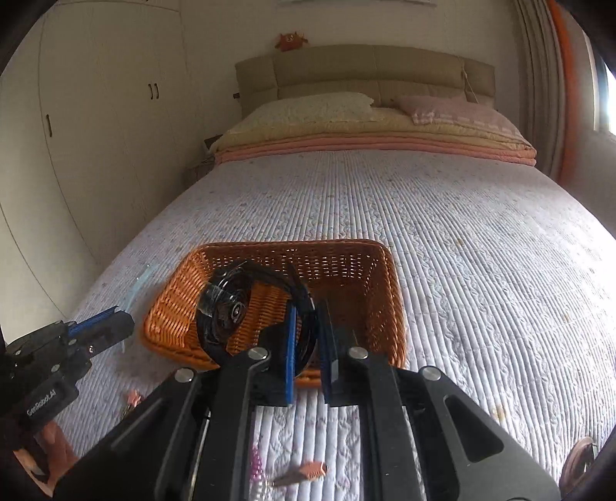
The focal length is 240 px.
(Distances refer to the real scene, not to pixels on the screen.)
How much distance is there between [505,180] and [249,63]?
1.64 meters

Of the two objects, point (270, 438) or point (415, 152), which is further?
point (415, 152)

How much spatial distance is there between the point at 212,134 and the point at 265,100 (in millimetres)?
631

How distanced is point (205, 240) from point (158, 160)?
1295 mm

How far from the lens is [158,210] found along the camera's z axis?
4.478 feet

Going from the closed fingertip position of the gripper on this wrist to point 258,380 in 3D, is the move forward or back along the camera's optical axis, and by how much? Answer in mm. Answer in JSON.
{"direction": "back", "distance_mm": 59}

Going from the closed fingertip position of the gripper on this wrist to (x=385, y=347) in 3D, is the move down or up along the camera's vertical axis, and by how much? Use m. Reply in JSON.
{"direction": "down", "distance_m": 0.051}

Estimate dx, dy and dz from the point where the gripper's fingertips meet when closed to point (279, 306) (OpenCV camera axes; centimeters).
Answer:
(-3.6, 3.5, 16.9)

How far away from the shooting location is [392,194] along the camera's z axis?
0.56 m

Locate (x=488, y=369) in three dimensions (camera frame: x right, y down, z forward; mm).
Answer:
(208, 137, 187)

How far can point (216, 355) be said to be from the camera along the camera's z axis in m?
0.11

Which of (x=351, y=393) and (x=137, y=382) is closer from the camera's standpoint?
(x=351, y=393)

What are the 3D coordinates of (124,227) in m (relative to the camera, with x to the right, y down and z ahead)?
(-1.070, -0.132, 1.089)

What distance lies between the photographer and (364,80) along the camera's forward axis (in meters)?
1.19

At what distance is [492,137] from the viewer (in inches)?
31.33

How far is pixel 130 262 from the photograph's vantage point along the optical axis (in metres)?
0.45

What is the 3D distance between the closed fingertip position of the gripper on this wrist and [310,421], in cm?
14.3

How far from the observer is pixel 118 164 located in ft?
3.21

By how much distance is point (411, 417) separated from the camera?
61mm

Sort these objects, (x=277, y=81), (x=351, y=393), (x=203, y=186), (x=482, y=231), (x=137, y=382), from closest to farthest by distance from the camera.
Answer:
(x=351, y=393) → (x=137, y=382) → (x=482, y=231) → (x=203, y=186) → (x=277, y=81)

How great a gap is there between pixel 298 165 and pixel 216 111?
1324 millimetres

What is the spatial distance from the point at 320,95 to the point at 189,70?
129.0 centimetres

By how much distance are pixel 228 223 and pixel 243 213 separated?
0.05 meters

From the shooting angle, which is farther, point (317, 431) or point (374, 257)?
point (374, 257)

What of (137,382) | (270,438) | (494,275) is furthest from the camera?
(494,275)

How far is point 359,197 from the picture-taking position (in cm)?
55.7

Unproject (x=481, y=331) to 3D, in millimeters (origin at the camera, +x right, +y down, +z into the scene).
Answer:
(221, 102, 229)
